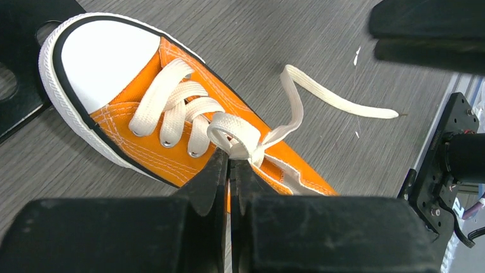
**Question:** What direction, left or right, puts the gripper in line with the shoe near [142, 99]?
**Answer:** That's left.

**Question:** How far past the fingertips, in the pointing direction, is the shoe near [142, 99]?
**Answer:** I'd say 25 mm.

